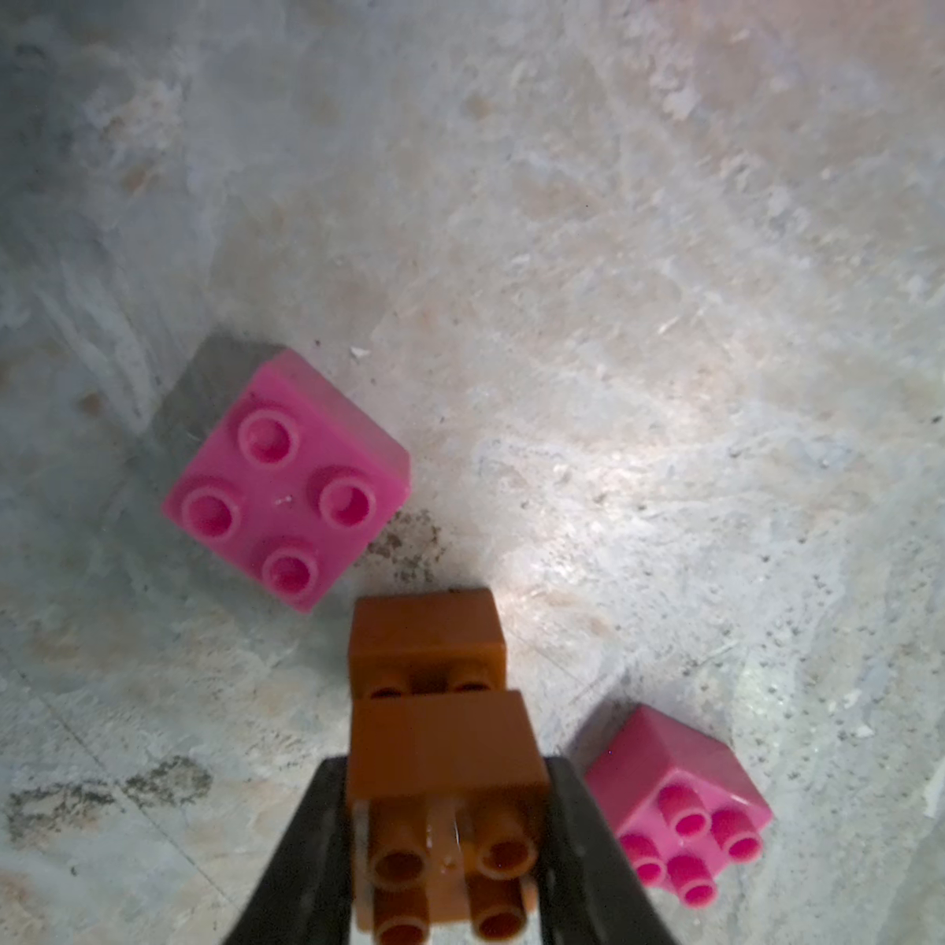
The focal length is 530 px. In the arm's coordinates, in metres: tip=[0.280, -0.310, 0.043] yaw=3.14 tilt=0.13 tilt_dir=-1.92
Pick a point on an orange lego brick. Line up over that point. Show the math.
Orange lego brick: at (428, 641)
Where the gripper would land: (442, 780)
Offset right in the image ~ -0.002 m
Offset up in the image ~ 0.016 m
Image right, in the arm's axes = (cos(yaw), sin(yaw)) = (cos(3.14), sin(3.14)) = (-1.000, 0.002)
Image up, in the arm's axes = (-sin(yaw), cos(yaw)) = (-0.002, -1.000)
Move = offset right * image right + offset up * image up = -0.002 * (-1.000, 0.002) + 0.016 * (-0.002, -1.000) = (0.002, -0.016) m
New position = tip + move = (0.280, -0.310) + (0.002, -0.016) = (0.282, -0.326) m
Distance to move = sqrt(0.002**2 + (-0.016)**2) = 0.016 m
Lined up before moving (within 0.02 m)? 0.016 < 0.02, so yes
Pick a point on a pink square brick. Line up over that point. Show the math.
Pink square brick: at (290, 490)
Where the gripper would land: (442, 780)
Offset right in the image ~ -0.025 m
Offset up in the image ~ 0.047 m
Image right, in the arm's axes = (cos(yaw), sin(yaw)) = (cos(3.14), sin(3.14)) = (-1.000, 0.002)
Image up, in the arm's axes = (-sin(yaw), cos(yaw)) = (-0.002, -1.000)
Move = offset right * image right + offset up * image up = -0.025 * (-1.000, 0.002) + 0.047 * (-0.002, -1.000) = (0.025, -0.047) m
New position = tip + move = (0.280, -0.310) + (0.025, -0.047) = (0.305, -0.357) m
Distance to move = sqrt(0.025**2 + (-0.047)**2) = 0.053 m
Lined up before moving (within 0.02 m)? 0.053 >= 0.02, so no
